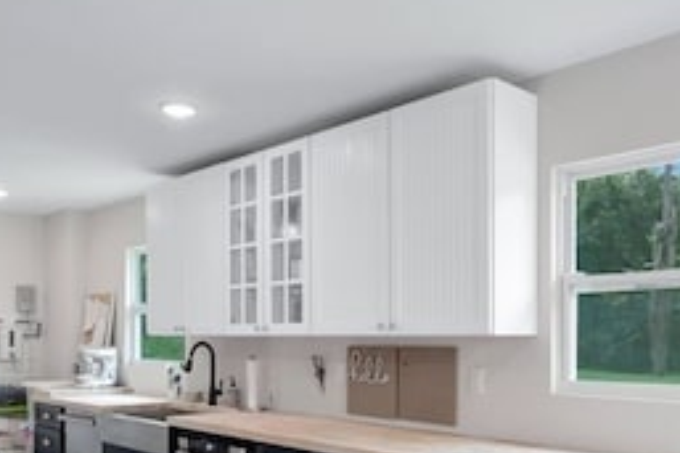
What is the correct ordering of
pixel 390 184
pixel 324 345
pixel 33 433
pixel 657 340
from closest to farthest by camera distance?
pixel 657 340, pixel 390 184, pixel 324 345, pixel 33 433

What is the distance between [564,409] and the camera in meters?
2.93

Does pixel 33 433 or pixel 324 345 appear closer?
pixel 324 345

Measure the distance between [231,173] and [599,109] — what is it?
6.78ft

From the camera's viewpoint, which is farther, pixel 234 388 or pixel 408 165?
pixel 234 388

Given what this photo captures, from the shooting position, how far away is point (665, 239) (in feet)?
9.40

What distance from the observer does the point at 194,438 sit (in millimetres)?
3776

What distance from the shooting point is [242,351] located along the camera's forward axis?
4.75 m

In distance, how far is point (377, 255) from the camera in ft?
11.0

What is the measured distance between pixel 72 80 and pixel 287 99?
0.92m

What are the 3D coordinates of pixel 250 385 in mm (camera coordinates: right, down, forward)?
(-537, 966, 4439)

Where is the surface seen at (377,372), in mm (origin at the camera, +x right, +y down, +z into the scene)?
(190, 748, 3747)

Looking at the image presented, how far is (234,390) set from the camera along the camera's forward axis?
468 cm

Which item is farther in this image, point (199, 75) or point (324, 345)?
point (324, 345)

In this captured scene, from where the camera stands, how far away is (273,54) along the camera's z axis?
10.0 ft

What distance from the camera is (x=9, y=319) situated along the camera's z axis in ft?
21.4

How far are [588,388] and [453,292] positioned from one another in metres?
0.66

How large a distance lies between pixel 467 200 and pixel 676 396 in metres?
1.08

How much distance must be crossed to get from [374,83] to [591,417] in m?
1.64

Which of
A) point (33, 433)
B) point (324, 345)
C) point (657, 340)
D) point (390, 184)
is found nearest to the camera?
point (657, 340)

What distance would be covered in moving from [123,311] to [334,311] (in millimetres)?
2982

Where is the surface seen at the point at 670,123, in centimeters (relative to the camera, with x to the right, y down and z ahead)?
(119, -35, 281)

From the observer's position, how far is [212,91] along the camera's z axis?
3472 mm
